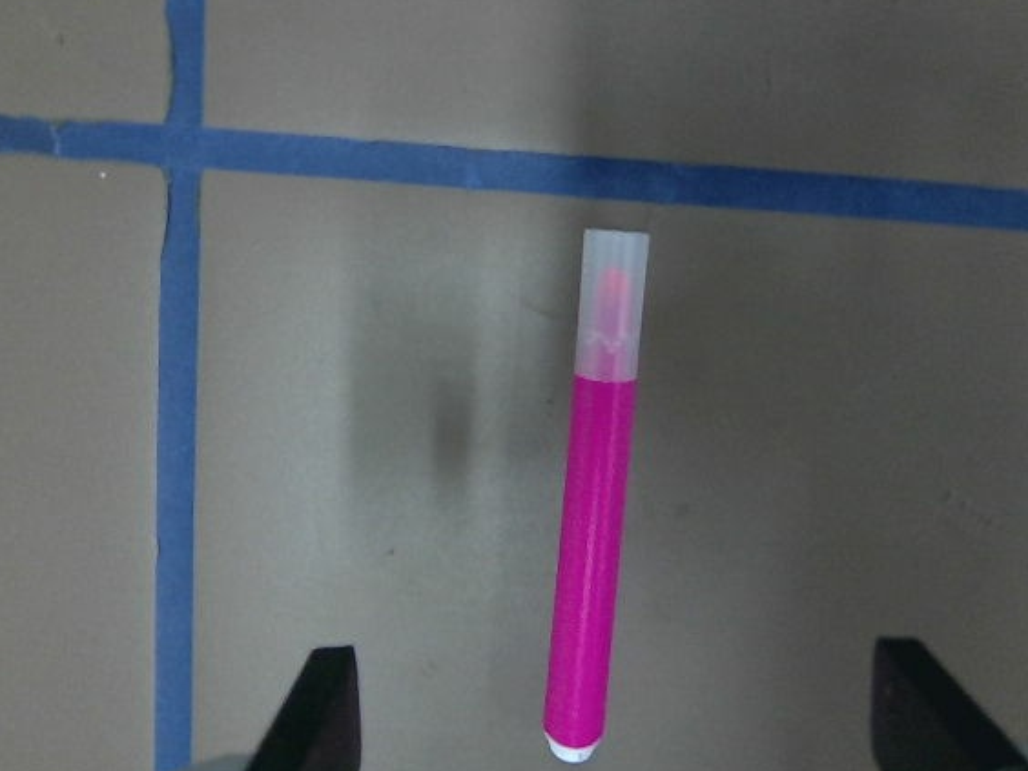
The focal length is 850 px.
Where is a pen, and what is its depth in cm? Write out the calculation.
Location: (596, 573)
Edge pixels: (563, 494), (626, 499)
Span in pixels = sqrt((626 - 563)^2 + (499 - 494)^2) = 63 px
Real span ≈ 1.6 cm
Depth = focal length * real span / span in pixels = 850 * 1.6 / 63 = 21.6 cm
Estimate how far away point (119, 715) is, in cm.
22.8
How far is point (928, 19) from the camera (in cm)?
20.0
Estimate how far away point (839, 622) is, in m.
0.22
